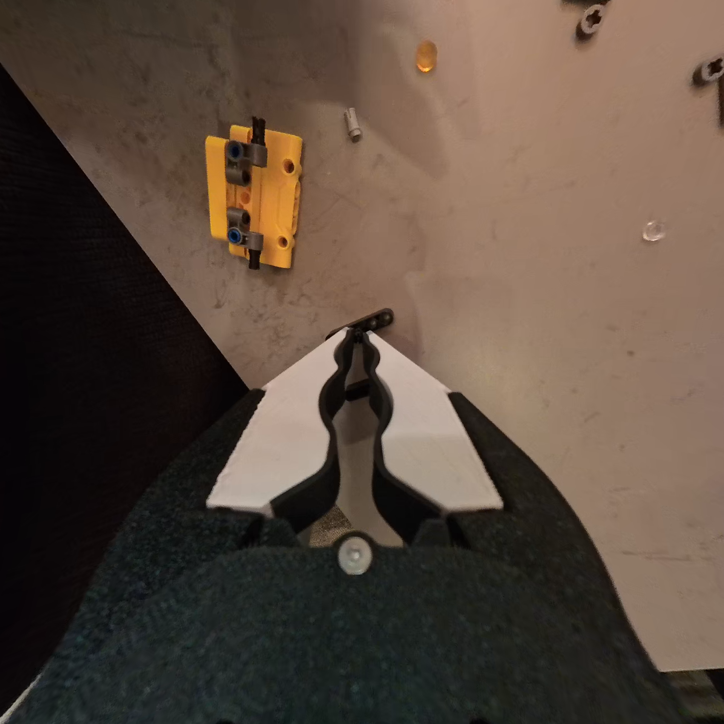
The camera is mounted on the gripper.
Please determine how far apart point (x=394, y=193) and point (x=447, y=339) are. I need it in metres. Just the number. 0.077
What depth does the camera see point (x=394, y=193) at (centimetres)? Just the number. 14.1
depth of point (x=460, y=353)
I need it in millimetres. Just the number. 166
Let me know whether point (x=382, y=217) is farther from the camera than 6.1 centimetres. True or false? True.
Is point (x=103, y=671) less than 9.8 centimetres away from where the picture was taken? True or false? True.
